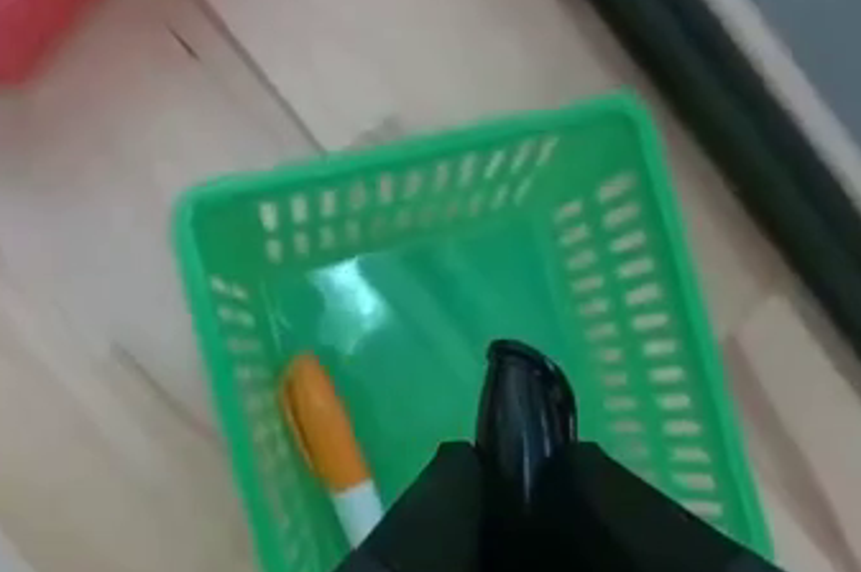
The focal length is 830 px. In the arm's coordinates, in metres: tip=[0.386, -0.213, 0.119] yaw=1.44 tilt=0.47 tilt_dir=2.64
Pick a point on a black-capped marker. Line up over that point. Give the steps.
Black-capped marker: pixel (519, 440)
Going straight down, the gripper lands at: (519, 468)
Gap right in the image ≈ -0.003 m
Gap up in the image ≈ 0.005 m
Image right, in the arm's axes = (cos(yaw), sin(yaw)) = (cos(1.44), sin(1.44)) = (0.130, 0.991)
Image up, in the arm's axes = (-sin(yaw), cos(yaw)) = (-0.991, 0.130)
Move = gap right * image right + gap up * image up = -0.003 * (0.130, 0.991) + 0.005 * (-0.991, 0.130) = (-0.005, -0.002) m
Goal = tip + move = (0.386, -0.213) + (-0.005, -0.002) = (0.381, -0.215) m
Distance to move = sqrt((-0.005)^2 + (-0.002)^2) = 0.005 m
Lined up before moving (within 0.02 m)? 0.005 < 0.02, so yes
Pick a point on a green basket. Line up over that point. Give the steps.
Green basket: pixel (645, 302)
Going straight down, the gripper lands at: (519, 468)
Gap right in the image ≈ 0.059 m
Gap up in the image ≈ 0.033 m
Image right, in the arm's axes = (cos(yaw), sin(yaw)) = (cos(1.44), sin(1.44)) = (0.130, 0.991)
Image up, in the arm's axes = (-sin(yaw), cos(yaw)) = (-0.991, 0.130)
Move = gap right * image right + gap up * image up = 0.059 * (0.130, 0.991) + 0.033 * (-0.991, 0.130) = (-0.025, 0.063) m
Goal = tip + move = (0.386, -0.213) + (-0.025, 0.063) = (0.361, -0.150) m
Distance to move = sqrt((-0.025)^2 + 0.063^2) = 0.068 m
Lined up before moving (within 0.02 m)? 0.068 >= 0.02, so no
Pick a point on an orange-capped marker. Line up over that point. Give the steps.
Orange-capped marker: pixel (323, 432)
Going straight down, the gripper lands at: (519, 468)
Gap right in the image ≈ -0.021 m
Gap up in the image ≈ -0.001 m
Image right, in the arm's axes = (cos(yaw), sin(yaw)) = (cos(1.44), sin(1.44)) = (0.130, 0.991)
Image up, in the arm's axes = (-sin(yaw), cos(yaw)) = (-0.991, 0.130)
Move = gap right * image right + gap up * image up = -0.021 * (0.130, 0.991) + (-0.001) * (-0.991, 0.130) = (-0.002, -0.021) m
Goal = tip + move = (0.386, -0.213) + (-0.002, -0.021) = (0.384, -0.234) m
Distance to move = sqrt((-0.002)^2 + (-0.021)^2) = 0.021 m
Lined up before moving (within 0.02 m)? 0.021 >= 0.02, so no
